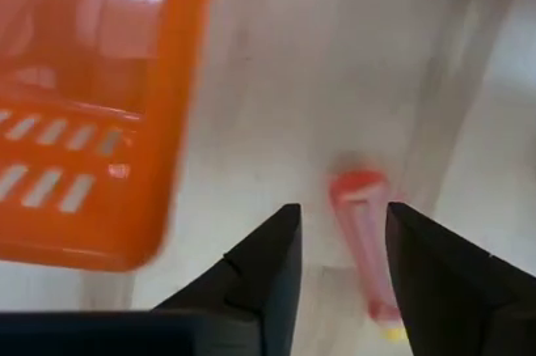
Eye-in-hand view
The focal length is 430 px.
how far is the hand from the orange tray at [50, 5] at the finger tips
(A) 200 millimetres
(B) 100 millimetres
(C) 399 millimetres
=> B
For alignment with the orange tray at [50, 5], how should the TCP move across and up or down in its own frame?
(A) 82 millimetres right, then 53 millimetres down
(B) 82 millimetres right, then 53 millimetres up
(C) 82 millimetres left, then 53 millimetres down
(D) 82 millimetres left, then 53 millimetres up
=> D
